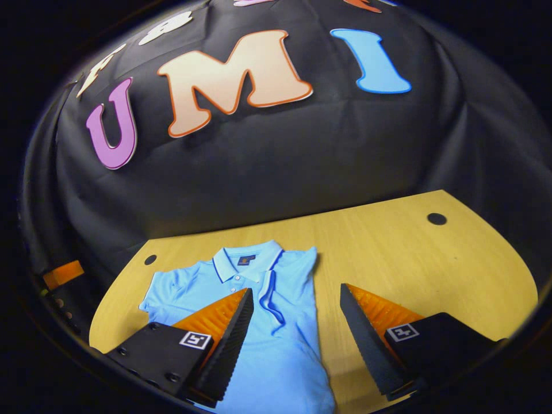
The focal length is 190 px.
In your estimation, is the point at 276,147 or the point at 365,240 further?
the point at 276,147

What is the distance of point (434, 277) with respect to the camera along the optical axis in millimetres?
206

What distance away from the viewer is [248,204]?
0.51 m

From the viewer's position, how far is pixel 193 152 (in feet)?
1.42

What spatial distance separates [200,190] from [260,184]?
0.17 meters

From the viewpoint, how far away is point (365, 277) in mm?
272

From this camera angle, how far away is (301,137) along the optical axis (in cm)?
40.5

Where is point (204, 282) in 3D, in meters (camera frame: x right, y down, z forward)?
(-0.159, 0.185, 0.352)

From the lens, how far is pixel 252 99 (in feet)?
1.19

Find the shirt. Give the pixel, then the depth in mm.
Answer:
(275, 345), 196 mm

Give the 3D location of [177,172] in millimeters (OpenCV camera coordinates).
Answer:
(-280, -110, 464)

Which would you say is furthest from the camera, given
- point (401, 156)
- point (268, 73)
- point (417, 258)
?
point (401, 156)

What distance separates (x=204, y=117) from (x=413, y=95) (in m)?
0.57

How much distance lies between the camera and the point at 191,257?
465mm

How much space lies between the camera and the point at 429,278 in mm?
211

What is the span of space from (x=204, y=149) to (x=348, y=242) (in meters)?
0.43

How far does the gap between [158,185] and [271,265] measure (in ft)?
1.40

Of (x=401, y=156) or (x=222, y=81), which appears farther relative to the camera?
(x=401, y=156)
